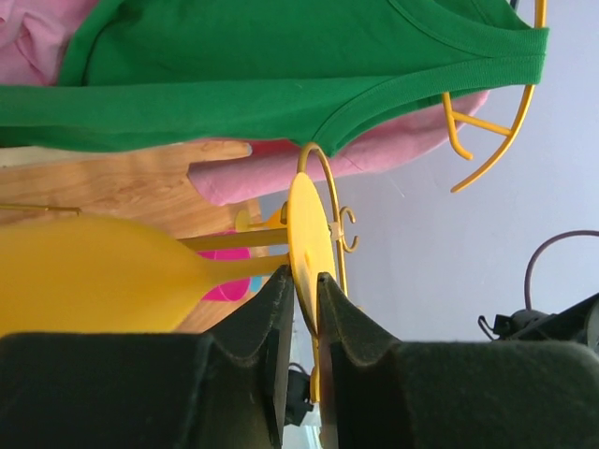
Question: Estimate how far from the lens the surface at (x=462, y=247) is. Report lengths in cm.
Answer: 79.7 centimeters

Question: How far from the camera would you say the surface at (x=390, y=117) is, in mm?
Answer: 342 millimeters

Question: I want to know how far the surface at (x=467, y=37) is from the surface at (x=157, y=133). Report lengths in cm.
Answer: 28.4 centimeters

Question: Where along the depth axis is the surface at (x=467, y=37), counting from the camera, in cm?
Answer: 30.3 centimeters

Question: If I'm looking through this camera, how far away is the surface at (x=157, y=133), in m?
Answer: 0.336 meters

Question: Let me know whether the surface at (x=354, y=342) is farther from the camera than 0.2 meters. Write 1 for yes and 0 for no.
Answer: 0

